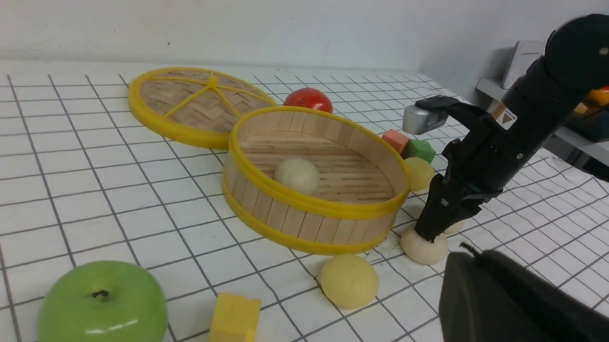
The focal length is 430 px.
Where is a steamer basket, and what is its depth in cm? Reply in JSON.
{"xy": [309, 208], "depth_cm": 42.4}
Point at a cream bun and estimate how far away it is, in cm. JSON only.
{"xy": [423, 249], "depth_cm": 47.8}
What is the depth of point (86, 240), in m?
0.38
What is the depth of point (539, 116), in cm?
37.2
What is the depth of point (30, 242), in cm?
36.6
